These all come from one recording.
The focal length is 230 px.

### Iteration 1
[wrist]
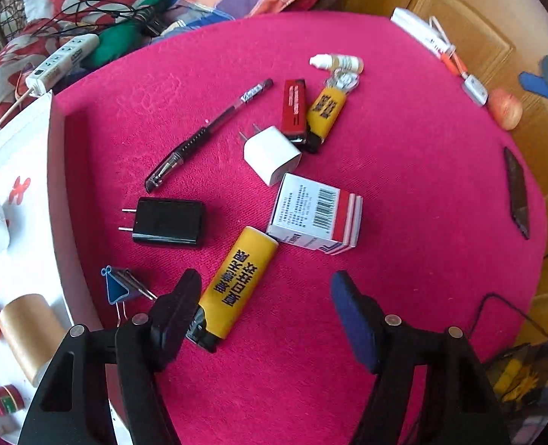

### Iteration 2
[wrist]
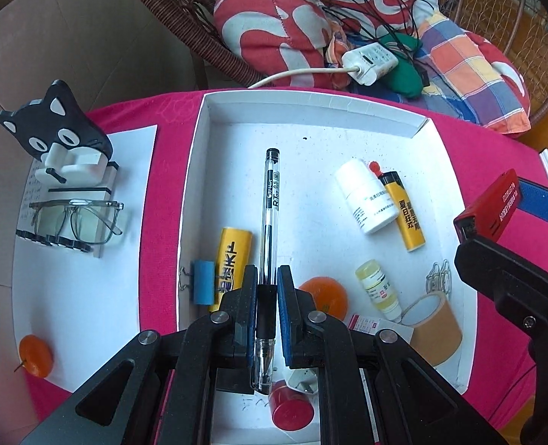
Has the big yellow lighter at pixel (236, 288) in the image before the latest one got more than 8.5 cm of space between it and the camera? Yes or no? yes
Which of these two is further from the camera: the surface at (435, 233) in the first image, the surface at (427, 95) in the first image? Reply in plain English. The more distant is the surface at (427, 95) in the first image.
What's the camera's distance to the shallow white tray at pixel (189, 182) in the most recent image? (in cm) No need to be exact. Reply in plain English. It's 16 cm away.
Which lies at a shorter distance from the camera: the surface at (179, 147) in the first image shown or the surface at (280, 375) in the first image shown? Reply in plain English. That's the surface at (280, 375) in the first image shown.
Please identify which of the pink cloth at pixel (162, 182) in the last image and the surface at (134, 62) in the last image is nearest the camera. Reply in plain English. The pink cloth at pixel (162, 182) in the last image is closer.
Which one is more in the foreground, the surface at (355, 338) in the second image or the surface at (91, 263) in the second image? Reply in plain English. The surface at (355, 338) in the second image is nearer the lens.
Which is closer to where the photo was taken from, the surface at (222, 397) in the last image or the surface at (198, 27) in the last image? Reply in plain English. The surface at (222, 397) in the last image.
